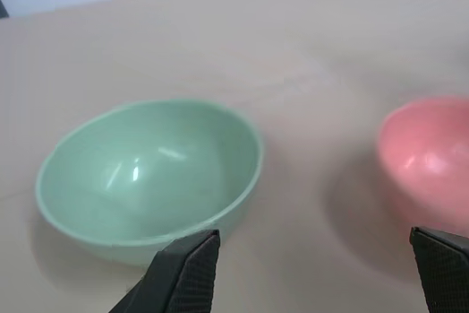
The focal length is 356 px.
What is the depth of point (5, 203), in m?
0.27
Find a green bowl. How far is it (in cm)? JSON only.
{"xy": [149, 176], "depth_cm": 27.1}
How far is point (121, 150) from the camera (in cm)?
27.0
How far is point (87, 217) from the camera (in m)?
0.23
